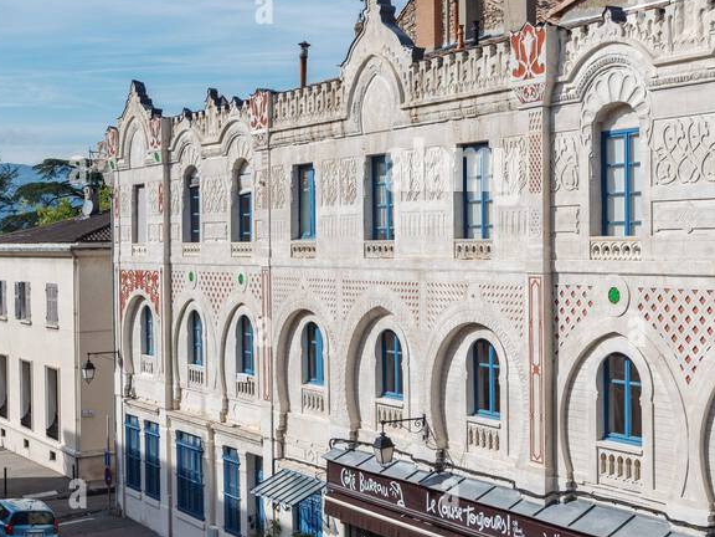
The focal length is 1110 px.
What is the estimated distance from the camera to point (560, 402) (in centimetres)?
1675

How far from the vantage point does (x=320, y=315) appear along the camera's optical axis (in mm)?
22722

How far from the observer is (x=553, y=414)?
16.8 metres

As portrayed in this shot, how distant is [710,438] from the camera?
14.4 meters

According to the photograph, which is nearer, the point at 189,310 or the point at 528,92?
the point at 528,92

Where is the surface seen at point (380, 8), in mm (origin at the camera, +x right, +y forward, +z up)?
(445, 20911, 4922)

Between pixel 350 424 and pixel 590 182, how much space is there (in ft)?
26.2

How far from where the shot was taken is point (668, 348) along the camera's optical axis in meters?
14.8

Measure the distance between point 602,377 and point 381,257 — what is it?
5843mm

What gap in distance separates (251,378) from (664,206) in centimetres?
1305

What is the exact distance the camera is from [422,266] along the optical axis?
64.3ft

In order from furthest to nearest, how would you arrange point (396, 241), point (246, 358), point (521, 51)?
point (246, 358)
point (396, 241)
point (521, 51)

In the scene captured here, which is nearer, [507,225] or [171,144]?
[507,225]

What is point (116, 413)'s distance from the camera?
32.7m

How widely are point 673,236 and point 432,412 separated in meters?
6.38

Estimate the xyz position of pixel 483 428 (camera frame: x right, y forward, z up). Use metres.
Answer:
(2.11, 18.49, -2.65)

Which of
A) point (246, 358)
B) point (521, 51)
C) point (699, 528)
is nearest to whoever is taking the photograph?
point (699, 528)

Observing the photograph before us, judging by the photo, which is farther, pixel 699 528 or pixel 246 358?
pixel 246 358

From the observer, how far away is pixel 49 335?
122 feet

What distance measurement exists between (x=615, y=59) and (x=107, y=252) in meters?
22.3

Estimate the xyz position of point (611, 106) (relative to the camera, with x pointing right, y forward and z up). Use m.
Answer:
(3.67, 15.75, 2.34)

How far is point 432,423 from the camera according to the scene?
19532 millimetres

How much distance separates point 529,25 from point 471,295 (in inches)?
178
